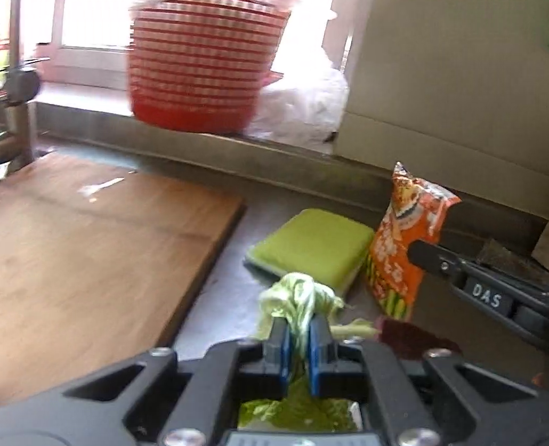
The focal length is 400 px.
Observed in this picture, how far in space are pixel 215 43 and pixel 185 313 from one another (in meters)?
0.277

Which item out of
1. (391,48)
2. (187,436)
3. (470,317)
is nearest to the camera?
(187,436)

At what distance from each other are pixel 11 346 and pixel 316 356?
20.4 centimetres

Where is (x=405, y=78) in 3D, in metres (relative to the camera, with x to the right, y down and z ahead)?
(0.146, -0.165, 0.414)

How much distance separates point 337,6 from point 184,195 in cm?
33.3

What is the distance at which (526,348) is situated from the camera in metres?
0.300

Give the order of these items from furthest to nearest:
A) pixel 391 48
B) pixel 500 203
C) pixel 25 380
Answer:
1. pixel 500 203
2. pixel 391 48
3. pixel 25 380

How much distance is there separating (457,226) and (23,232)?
48.2cm

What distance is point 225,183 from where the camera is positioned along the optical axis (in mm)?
469

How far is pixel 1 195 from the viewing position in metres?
0.341

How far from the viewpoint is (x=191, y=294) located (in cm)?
29.3

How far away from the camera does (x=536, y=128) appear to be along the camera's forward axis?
0.398m

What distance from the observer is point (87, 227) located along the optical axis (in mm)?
326

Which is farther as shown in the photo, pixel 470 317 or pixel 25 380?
pixel 470 317

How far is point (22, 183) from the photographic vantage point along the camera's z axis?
1.214 ft

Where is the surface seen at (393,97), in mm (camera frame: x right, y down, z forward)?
(134, -145, 428)

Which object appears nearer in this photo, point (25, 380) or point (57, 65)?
point (25, 380)

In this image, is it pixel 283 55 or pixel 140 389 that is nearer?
pixel 140 389

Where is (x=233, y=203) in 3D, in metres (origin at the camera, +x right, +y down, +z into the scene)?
(-0.042, -0.020, 0.409)

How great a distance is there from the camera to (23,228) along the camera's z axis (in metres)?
0.304

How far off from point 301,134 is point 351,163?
70 millimetres

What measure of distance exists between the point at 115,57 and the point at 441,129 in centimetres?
52.1

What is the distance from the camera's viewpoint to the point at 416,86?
41.6 cm
